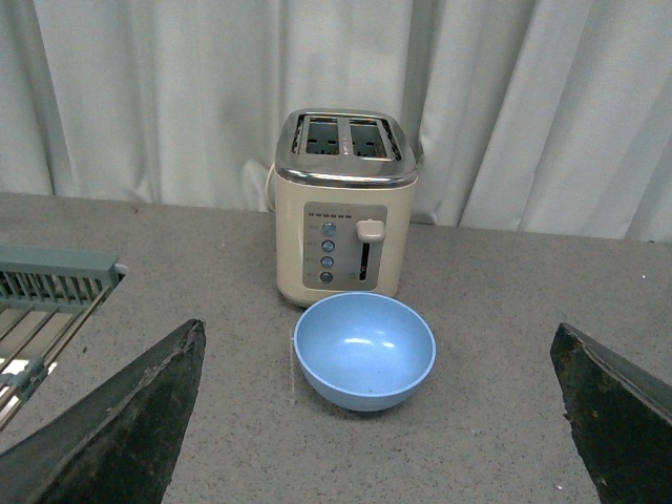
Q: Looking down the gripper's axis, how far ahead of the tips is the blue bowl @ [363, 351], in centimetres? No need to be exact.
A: 26 cm.
